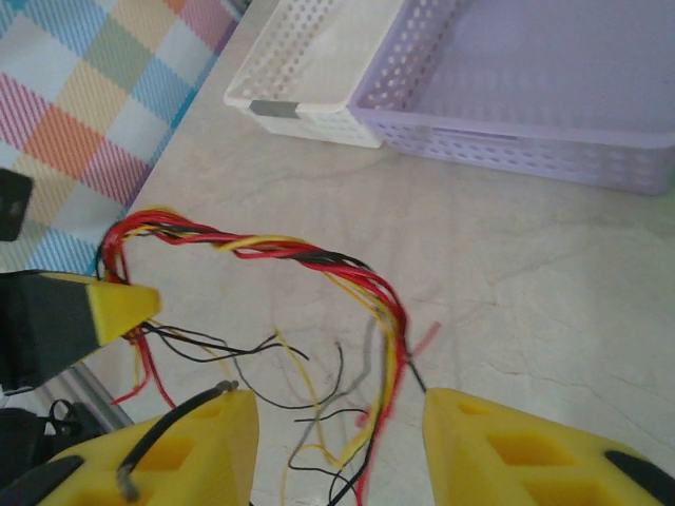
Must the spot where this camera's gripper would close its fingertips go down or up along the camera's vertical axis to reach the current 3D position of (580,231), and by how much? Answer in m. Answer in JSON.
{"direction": "up", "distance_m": 0.053}

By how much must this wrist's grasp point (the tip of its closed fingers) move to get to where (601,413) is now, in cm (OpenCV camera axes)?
(17.0, 6.6, 16.8)

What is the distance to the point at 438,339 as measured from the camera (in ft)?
1.103

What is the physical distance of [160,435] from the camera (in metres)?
0.072

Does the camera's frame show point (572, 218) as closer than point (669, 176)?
No

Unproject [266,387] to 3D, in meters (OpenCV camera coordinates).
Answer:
(-0.065, 0.131, 0.409)

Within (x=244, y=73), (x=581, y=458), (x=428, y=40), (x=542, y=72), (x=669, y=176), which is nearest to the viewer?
(x=581, y=458)

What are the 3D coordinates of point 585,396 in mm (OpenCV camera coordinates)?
(166, 93, 269)

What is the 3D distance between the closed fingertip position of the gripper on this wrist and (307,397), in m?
0.304

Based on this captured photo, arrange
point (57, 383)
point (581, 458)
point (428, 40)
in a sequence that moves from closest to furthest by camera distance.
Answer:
1. point (581, 458)
2. point (428, 40)
3. point (57, 383)

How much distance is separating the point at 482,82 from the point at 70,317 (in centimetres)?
40.2

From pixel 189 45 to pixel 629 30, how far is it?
70.7 cm

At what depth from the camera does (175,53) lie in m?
0.762

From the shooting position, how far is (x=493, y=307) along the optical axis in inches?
12.72

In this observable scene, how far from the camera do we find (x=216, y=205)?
575 mm

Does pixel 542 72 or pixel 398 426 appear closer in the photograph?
pixel 398 426

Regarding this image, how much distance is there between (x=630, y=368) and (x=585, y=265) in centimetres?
7.5

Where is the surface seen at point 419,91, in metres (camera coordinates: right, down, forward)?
(0.092, -0.173, 0.436)

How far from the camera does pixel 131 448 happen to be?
0.225 ft

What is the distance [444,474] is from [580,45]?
1.376ft

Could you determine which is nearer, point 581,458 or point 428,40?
point 581,458

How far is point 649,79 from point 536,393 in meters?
0.260

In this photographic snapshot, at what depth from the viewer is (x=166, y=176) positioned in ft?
2.251

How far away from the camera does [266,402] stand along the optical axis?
402 millimetres

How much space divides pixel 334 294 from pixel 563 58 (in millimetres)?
302

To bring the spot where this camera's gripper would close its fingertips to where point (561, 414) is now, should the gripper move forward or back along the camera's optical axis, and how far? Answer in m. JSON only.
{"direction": "forward", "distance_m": 0.179}

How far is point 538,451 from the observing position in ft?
0.231
